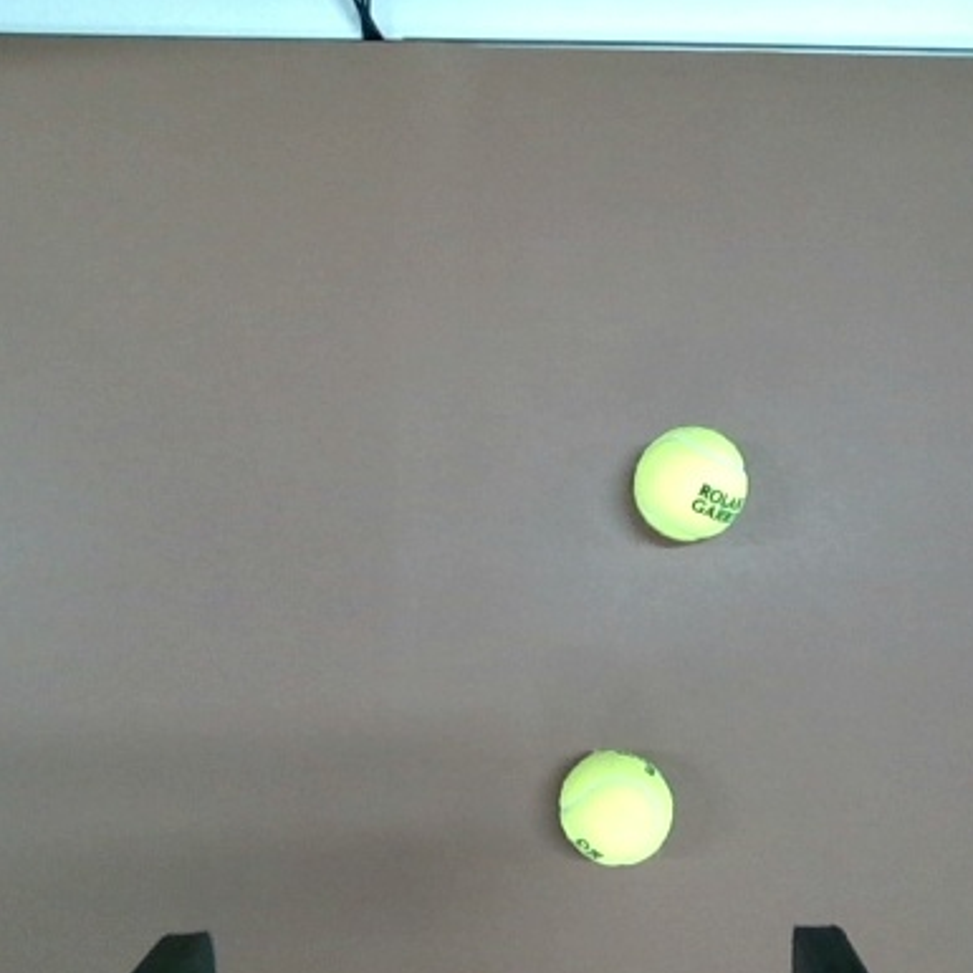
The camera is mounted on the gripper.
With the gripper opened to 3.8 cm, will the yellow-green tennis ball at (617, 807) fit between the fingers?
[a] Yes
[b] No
b

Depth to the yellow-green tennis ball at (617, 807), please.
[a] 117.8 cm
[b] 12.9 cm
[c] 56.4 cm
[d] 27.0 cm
c

